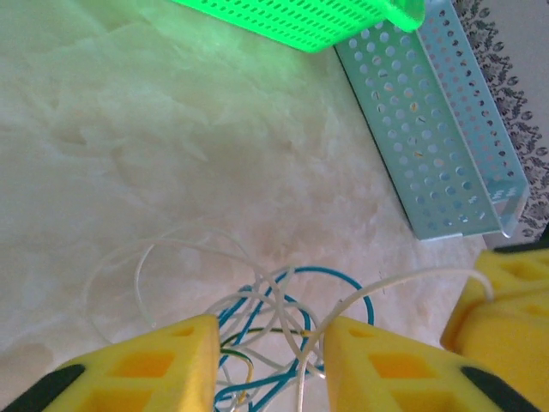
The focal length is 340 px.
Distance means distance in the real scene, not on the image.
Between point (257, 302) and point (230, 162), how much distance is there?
3.59 inches

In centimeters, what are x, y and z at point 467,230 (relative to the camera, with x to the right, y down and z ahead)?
(19.3, 2.1, 32.5)

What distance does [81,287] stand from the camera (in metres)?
0.146

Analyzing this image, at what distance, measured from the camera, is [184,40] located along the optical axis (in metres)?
0.227

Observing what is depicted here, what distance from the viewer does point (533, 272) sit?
96 millimetres

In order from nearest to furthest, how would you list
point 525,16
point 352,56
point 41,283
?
1. point 41,283
2. point 352,56
3. point 525,16

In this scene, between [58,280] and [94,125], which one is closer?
[58,280]

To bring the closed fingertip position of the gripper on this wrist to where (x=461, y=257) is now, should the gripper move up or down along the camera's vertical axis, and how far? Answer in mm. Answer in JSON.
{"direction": "down", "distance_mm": 30}

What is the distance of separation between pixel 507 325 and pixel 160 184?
16.4 centimetres

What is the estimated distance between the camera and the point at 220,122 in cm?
22.7

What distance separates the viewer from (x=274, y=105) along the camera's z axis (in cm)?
27.1

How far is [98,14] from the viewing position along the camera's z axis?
0.189 meters

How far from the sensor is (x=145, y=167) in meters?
0.183

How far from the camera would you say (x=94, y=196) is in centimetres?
16.1

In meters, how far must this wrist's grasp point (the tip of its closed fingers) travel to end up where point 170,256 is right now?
0.100

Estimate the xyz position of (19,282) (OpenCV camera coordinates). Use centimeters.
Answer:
(-9.9, 2.9, 13.3)

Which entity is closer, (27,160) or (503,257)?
(503,257)

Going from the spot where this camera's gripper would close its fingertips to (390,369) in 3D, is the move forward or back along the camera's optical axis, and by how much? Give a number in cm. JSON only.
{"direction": "back", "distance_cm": 2.0}

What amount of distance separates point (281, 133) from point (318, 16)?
9.0 cm

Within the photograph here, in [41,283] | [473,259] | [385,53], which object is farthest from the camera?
[473,259]

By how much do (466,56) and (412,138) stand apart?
21.5cm

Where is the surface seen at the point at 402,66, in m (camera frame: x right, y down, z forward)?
(0.129, -0.137, 0.322)

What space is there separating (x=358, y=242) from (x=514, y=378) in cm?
22.0

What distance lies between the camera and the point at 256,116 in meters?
0.253

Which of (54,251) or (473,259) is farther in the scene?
(473,259)

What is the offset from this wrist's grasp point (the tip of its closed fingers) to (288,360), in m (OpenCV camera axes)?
(0.012, 0.060, 0.116)

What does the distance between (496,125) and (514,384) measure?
475mm
